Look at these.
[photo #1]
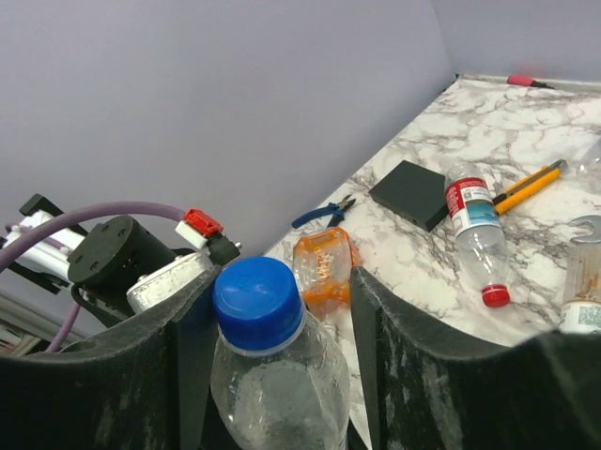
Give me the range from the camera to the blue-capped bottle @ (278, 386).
0.141 metres
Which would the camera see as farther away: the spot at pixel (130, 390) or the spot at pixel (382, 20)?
the spot at pixel (382, 20)
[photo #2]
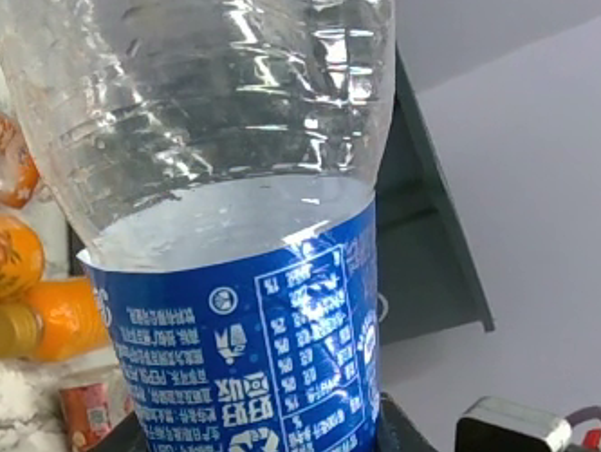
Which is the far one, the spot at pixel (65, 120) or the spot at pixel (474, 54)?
the spot at pixel (474, 54)
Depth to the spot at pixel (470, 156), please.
0.922 metres
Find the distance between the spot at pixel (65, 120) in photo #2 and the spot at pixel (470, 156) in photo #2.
0.859 metres
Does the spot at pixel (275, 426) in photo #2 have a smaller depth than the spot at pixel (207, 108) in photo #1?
yep
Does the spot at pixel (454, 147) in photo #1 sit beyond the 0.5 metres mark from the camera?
yep
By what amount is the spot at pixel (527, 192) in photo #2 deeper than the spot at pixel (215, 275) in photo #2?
0.781 metres
